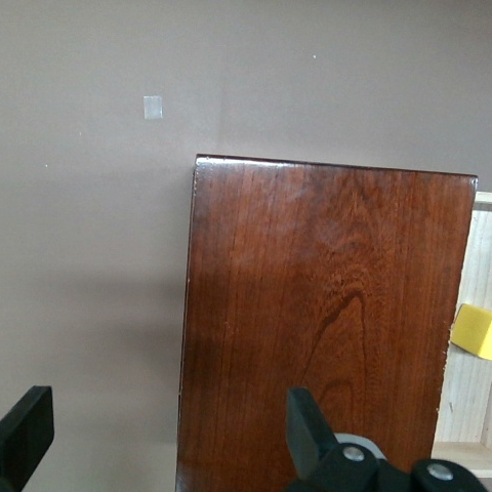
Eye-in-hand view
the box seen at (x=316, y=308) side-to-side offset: right by 12.2 centimeters
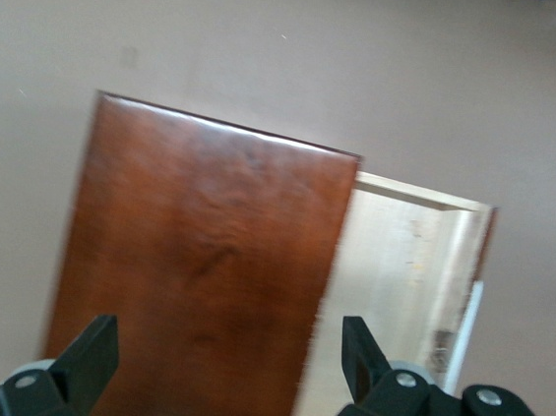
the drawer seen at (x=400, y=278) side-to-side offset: right by 18.6 centimeters
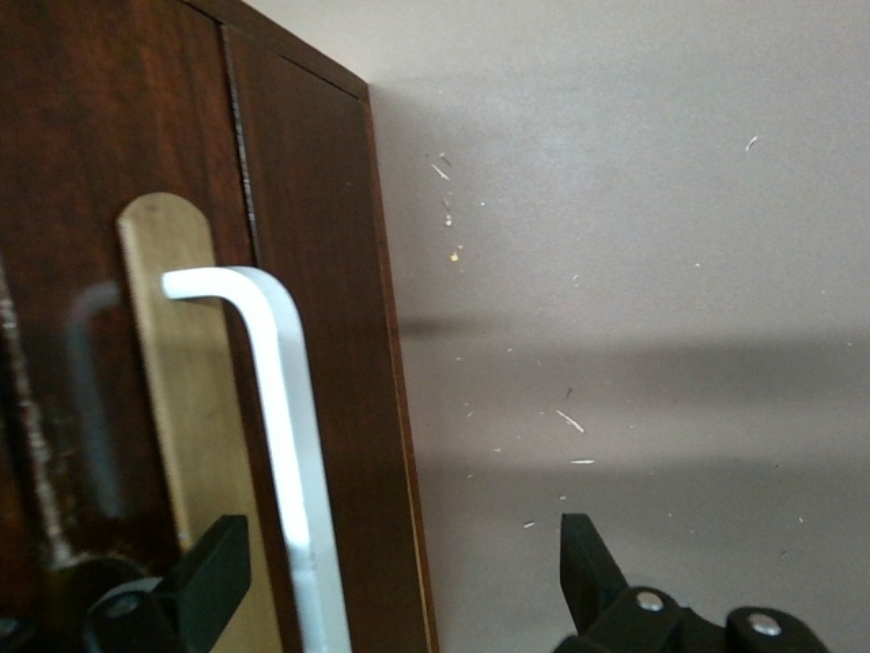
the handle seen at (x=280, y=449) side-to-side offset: left by 3.0 centimeters
